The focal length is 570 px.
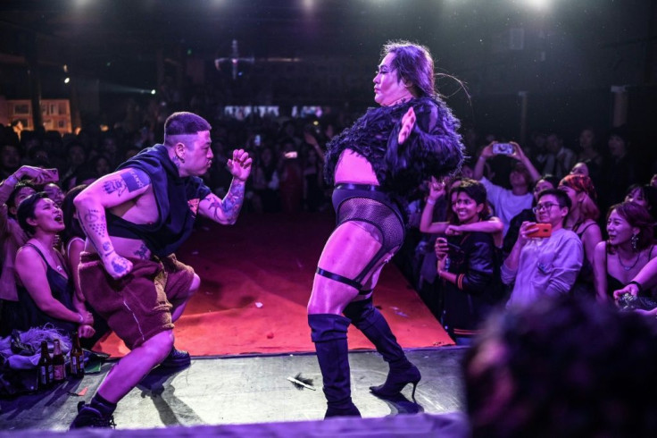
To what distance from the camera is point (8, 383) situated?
9.73ft

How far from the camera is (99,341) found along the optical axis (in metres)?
4.37

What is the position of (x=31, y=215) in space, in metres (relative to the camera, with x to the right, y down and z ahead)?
(-1.93, -0.02, 3.71)

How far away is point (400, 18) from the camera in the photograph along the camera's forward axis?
1256cm

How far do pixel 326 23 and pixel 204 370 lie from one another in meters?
11.8

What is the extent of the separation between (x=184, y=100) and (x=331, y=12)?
6.84 meters

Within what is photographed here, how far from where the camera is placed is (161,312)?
2.73 meters

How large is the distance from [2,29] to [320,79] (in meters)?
9.89

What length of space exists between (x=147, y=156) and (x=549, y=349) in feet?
8.21

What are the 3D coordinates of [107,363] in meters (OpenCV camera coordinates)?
(-1.35, 0.88, 3.48)

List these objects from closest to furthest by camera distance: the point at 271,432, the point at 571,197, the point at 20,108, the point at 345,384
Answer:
1. the point at 271,432
2. the point at 345,384
3. the point at 571,197
4. the point at 20,108

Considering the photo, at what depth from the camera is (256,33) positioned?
620 inches

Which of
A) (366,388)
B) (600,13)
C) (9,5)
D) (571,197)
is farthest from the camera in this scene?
(9,5)

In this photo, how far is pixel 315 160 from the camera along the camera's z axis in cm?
1080

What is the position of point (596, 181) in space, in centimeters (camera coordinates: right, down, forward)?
(301, -43, 640)

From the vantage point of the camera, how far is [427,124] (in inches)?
102

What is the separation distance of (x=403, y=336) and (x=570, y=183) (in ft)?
5.84

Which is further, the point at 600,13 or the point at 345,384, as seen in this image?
the point at 600,13

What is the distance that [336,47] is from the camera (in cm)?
1844

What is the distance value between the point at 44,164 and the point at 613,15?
790 cm

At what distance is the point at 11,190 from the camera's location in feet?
14.0

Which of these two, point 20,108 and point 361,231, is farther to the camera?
point 20,108

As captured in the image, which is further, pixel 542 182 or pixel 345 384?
pixel 542 182
